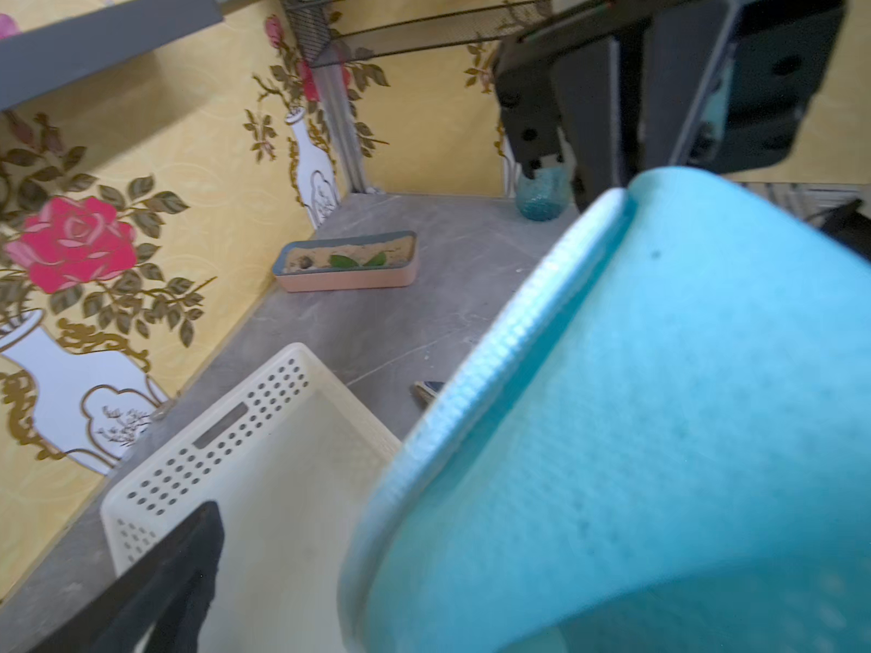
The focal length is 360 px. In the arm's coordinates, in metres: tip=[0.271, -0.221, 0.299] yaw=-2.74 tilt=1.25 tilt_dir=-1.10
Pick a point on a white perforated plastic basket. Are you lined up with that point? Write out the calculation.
White perforated plastic basket: pixel (288, 450)
Going straight down, the gripper lands at: (461, 641)
Gap right in the image ≈ -0.189 m
Gap up in the image ≈ 0.178 m
Image right, in the arm's axes = (cos(yaw), sin(yaw)) = (cos(-2.74), sin(-2.74)) = (-0.920, -0.391)
Image up, in the arm's axes = (-sin(yaw), cos(yaw)) = (0.391, -0.920)
Move = gap right × image right + gap up × image up = -0.189 × (-0.920, -0.391) + 0.178 × (0.391, -0.920) = (0.243, -0.090) m
Target = tip + move = (0.271, -0.221) + (0.243, -0.090) = (0.514, -0.311) m
Distance to move = √(0.243² + (-0.090)²) = 0.259 m
Lined up (within 0.02 m)? 0.259 ≥ 0.02, so no
